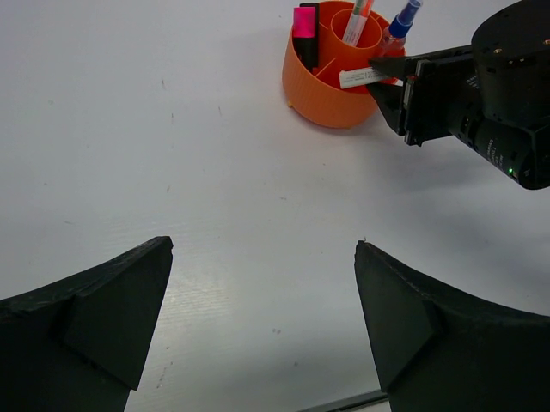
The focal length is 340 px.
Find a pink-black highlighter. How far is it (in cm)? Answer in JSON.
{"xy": [306, 15], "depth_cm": 38.5}
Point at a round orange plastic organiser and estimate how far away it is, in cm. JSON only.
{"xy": [314, 93], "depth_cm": 39.8}
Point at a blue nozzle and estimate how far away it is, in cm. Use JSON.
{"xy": [401, 23], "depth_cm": 37.8}
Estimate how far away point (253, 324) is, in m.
0.373
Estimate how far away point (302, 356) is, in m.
0.369
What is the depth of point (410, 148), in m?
0.482
